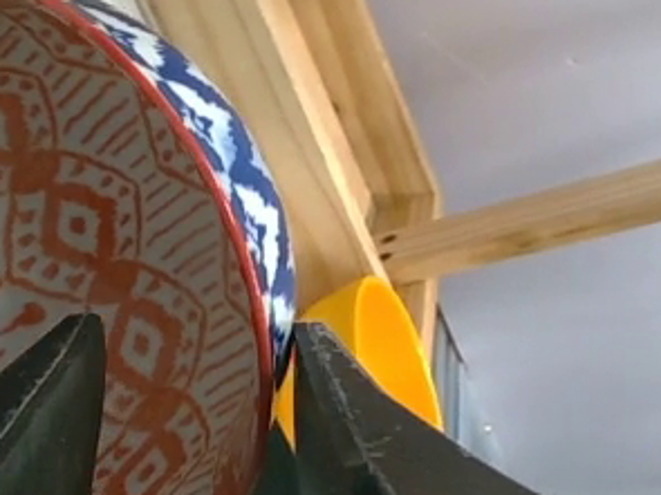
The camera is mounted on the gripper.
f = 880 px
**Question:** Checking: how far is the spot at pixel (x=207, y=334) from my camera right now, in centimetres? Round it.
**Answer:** approx. 17 cm

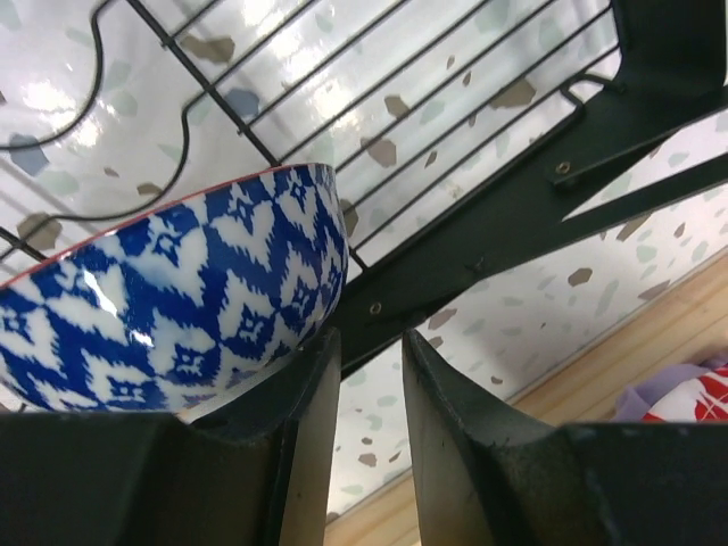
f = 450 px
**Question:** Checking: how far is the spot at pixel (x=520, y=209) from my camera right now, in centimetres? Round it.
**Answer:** approx. 18 cm

